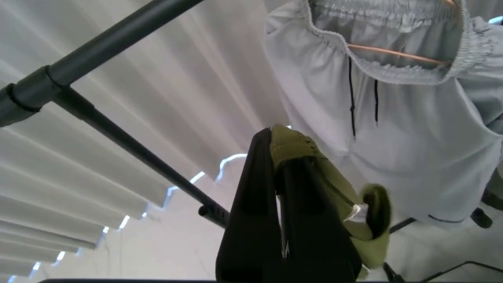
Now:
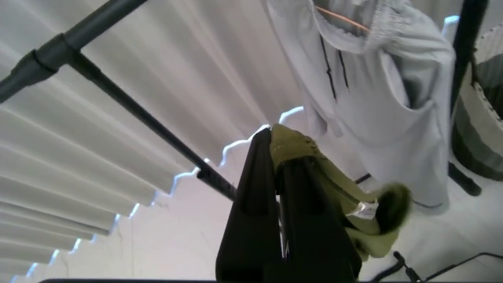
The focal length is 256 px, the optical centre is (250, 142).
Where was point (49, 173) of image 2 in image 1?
[33, 185]
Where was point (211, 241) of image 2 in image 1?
[205, 261]
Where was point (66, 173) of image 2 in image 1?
[51, 185]
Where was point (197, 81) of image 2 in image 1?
[197, 94]
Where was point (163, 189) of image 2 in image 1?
[156, 201]
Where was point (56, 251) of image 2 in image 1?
[38, 263]
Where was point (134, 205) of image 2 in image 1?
[124, 217]
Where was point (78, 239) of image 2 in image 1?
[62, 252]
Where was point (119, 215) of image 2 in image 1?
[107, 227]
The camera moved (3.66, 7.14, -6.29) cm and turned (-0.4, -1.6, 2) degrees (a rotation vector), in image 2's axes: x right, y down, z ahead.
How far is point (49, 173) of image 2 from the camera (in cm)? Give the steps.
Match in image 1: (33, 185)
Lens distortion: too large to triangulate
Estimated depth ≈ 124.6 cm
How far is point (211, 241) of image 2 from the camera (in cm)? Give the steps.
Match in image 1: (205, 261)
Lens distortion: small
Corrected for the turn = (205, 261) rotated by (0.4, 1.6, -2) degrees = (217, 260)
Parallax in y = 260 - 241 = 19 px
Pixels from centre = 260 - 142 = 118 px
Depth = (focal length × move down - pixels from centre × move ahead) / parallax = (256 × 7.14 - 118 × (-6.29)) / 19 = (1827.84 - (-742.22)) / 19 = 2570.06 / 19 = 135.3 cm
